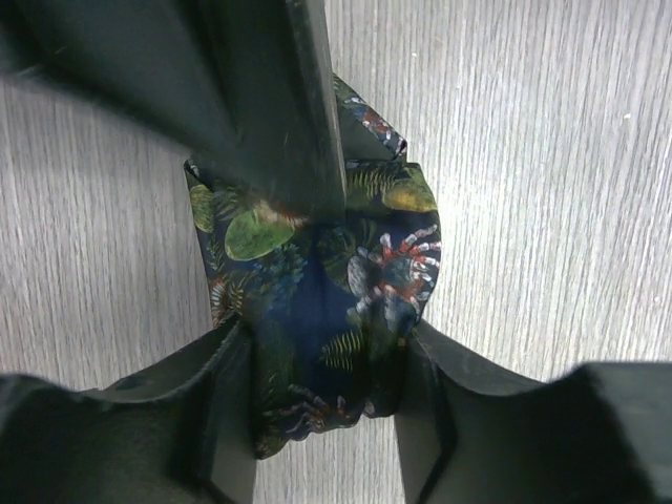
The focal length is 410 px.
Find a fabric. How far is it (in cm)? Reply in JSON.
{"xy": [332, 296], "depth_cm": 11.3}
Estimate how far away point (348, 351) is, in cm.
11.1
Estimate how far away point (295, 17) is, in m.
0.075
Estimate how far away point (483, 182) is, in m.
0.156
